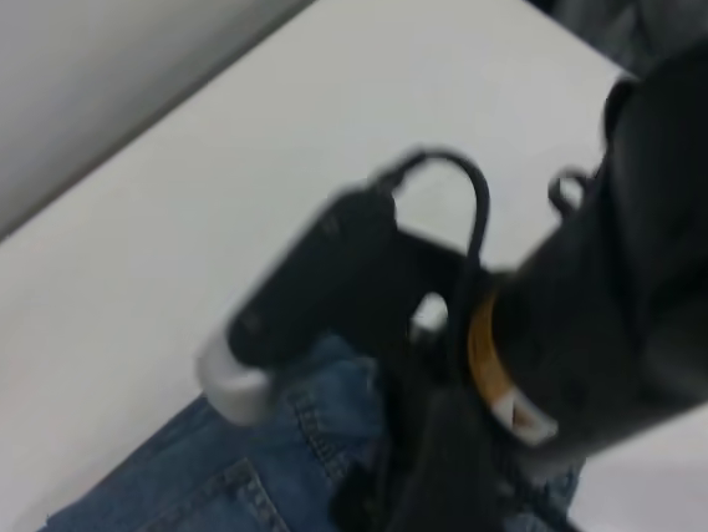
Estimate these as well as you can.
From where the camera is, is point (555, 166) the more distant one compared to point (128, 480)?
yes

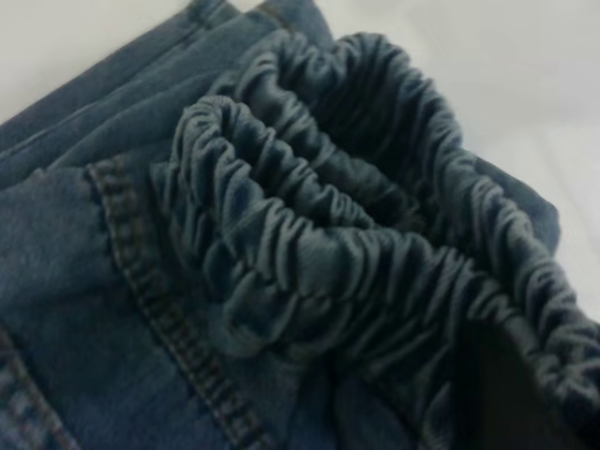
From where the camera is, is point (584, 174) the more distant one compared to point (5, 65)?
yes

